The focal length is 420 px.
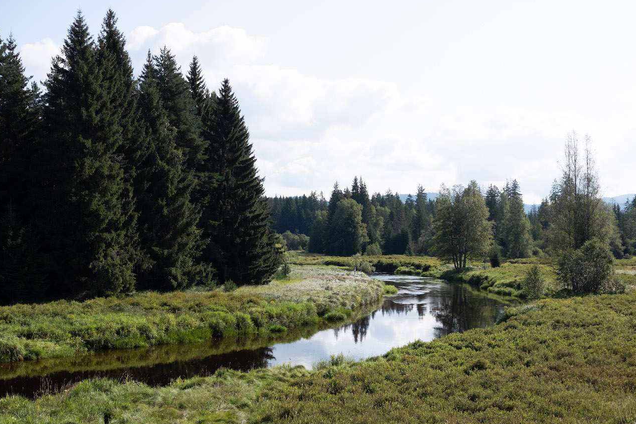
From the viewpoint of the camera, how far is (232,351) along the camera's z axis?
19584 millimetres

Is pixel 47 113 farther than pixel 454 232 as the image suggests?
No

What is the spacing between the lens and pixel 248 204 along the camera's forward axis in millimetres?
36060

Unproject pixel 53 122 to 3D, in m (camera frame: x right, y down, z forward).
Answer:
(-15.53, -5.24, 24.90)

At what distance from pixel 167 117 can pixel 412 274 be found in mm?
45565

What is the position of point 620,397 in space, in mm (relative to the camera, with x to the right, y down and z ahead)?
(6885, 4235, 9679)

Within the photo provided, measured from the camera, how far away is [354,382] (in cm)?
1244

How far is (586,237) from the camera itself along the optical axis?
38354 mm

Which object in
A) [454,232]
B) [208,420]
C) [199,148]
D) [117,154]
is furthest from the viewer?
[454,232]

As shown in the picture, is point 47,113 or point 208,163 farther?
point 208,163

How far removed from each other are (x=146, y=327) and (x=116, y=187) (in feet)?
31.5

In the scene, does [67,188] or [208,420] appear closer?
[208,420]

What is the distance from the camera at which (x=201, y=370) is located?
16239 mm

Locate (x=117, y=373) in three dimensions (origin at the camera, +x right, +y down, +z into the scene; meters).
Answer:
(-7.30, 5.89, 15.50)

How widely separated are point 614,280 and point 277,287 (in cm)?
2409

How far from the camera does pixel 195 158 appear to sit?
34422mm

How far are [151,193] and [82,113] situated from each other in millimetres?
7232

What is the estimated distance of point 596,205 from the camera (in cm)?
3822

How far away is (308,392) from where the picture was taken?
11556mm

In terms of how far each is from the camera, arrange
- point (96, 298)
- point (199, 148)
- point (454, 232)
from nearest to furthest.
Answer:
1. point (96, 298)
2. point (199, 148)
3. point (454, 232)

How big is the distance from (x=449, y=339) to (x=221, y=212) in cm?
2298

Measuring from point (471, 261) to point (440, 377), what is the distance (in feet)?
223

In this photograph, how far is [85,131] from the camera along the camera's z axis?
25.0 meters
